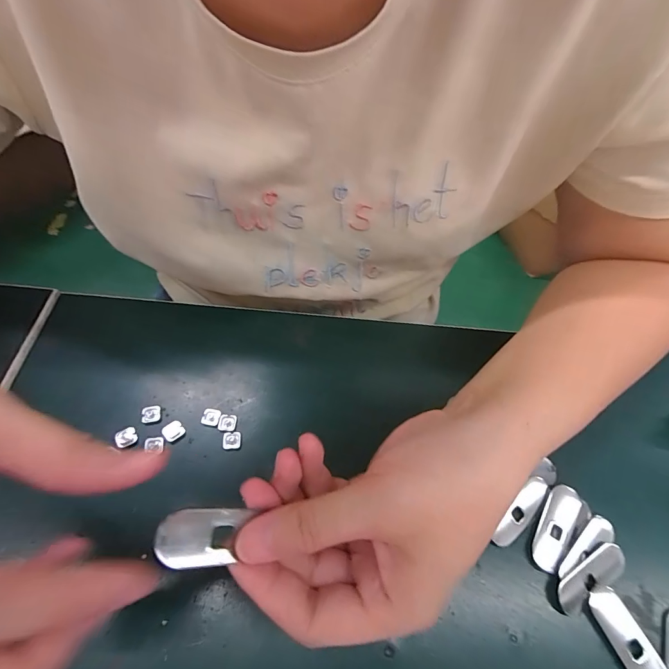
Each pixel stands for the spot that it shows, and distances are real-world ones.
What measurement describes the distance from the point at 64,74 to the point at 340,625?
0.807ft

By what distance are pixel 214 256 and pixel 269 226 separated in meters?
0.04

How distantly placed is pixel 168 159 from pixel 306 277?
0.10 m

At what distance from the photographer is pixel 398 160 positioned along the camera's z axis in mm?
204

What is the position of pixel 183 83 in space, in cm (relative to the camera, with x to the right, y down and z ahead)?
(-7.1, -11.8, 18.2)

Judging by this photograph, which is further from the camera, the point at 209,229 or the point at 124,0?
the point at 209,229

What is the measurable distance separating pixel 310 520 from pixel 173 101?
200 mm

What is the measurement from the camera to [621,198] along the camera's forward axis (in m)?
0.21

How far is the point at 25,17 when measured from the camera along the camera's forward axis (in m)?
0.15

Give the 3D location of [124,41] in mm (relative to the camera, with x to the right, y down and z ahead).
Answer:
(-90, -124, 166)

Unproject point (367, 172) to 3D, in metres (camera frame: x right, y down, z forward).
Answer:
(0.019, -0.090, 0.211)

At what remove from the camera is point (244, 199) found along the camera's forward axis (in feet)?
0.71

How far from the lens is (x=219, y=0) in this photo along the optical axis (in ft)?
0.51

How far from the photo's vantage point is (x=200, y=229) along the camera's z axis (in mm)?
227

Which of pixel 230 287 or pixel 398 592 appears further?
pixel 230 287

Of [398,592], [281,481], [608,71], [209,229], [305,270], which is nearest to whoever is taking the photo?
[398,592]

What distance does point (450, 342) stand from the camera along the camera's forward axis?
0.972 feet

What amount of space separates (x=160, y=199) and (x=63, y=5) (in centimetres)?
7.9

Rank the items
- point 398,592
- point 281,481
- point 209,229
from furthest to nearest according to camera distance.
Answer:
1. point 209,229
2. point 281,481
3. point 398,592

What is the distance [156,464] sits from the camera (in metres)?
0.13

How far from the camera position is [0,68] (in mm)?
182

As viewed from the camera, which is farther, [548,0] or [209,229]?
[209,229]
